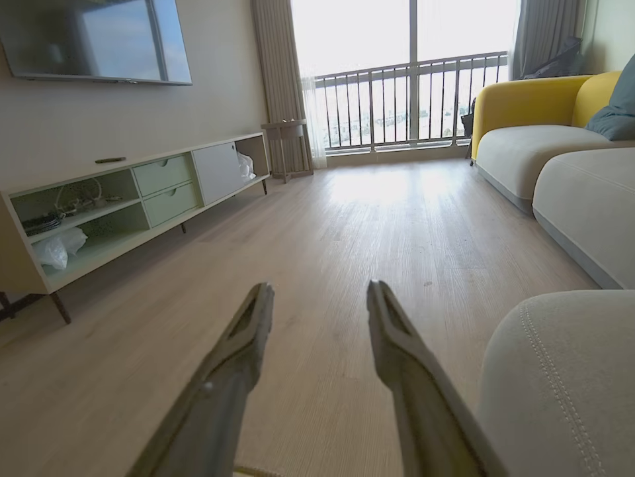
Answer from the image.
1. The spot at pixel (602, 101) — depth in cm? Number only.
186
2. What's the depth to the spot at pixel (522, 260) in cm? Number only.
123
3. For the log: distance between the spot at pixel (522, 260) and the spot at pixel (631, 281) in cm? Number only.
44
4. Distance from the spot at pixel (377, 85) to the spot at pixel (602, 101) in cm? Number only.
212
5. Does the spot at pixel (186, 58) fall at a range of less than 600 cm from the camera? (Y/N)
Y.
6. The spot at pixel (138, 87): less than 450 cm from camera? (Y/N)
Y.
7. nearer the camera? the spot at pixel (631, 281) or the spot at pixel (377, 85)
spot at pixel (631, 281)
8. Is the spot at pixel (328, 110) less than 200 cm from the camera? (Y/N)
N.
